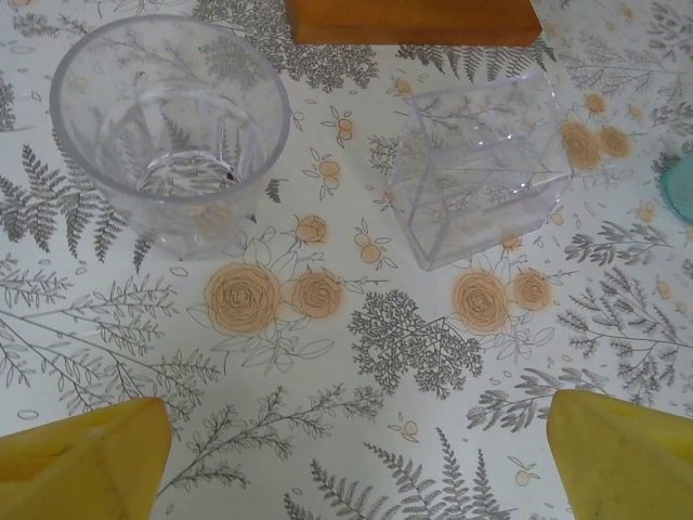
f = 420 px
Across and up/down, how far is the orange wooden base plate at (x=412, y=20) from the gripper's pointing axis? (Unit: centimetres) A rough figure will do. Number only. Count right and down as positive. (4, -10)
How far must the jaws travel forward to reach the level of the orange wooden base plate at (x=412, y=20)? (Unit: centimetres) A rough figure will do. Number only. 29
